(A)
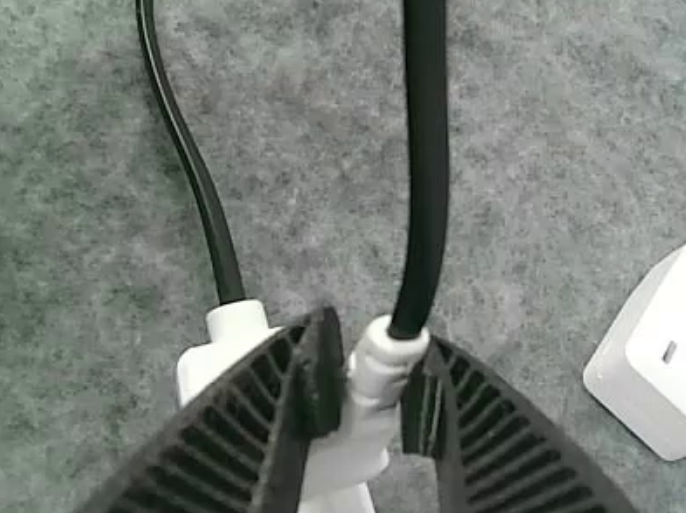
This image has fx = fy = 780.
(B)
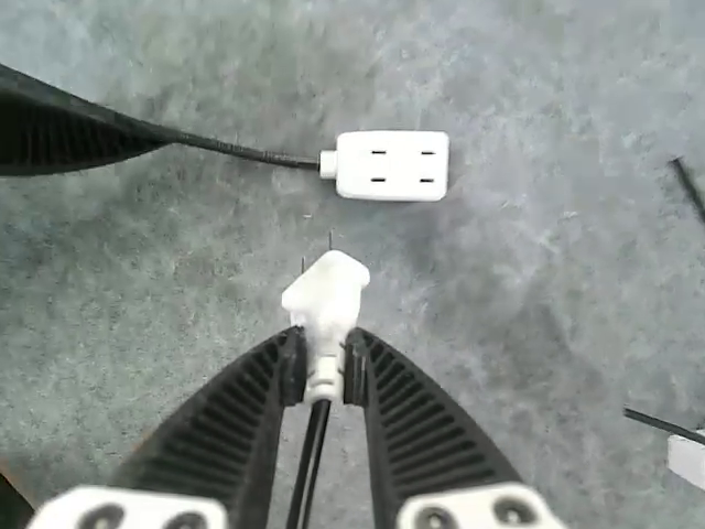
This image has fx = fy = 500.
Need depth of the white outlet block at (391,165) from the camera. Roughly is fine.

It's about 9 in away.

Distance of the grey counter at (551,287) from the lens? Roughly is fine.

Approximately 10 in.

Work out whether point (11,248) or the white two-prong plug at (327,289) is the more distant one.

Point (11,248) sits farther back.

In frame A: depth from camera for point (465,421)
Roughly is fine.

The camera is 4 in from point (465,421).

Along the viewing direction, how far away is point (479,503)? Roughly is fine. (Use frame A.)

Around 4 in.

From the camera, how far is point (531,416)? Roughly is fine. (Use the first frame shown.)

I'd estimate 4 in.

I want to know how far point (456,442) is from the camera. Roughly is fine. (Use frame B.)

Maybe 4 in.

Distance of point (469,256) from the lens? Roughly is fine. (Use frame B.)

The camera is 10 in from point (469,256).

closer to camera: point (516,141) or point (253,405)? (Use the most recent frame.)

Going with point (253,405).

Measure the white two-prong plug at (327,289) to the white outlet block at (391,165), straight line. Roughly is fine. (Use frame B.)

The distance is about 4 in.

